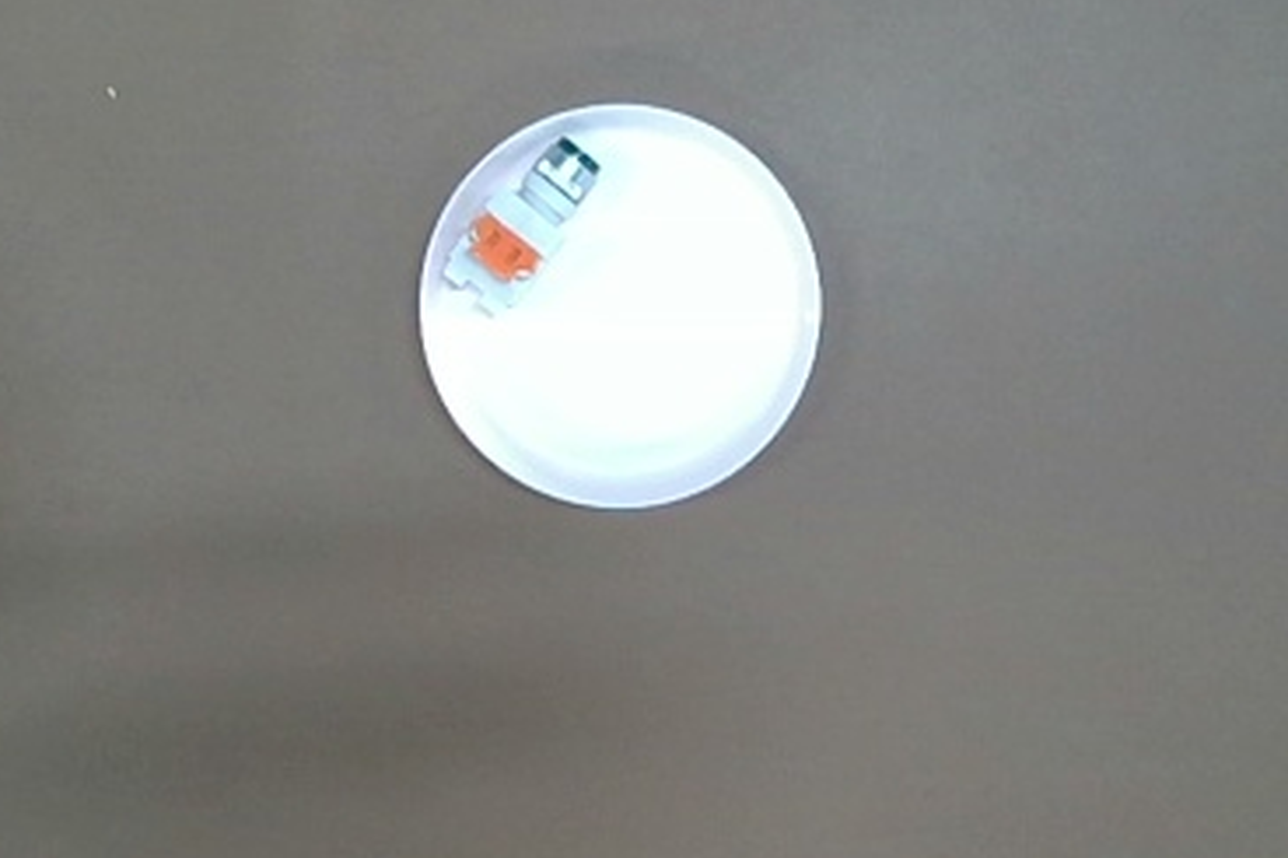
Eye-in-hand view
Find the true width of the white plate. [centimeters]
18.5

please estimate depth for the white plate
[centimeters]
64.0

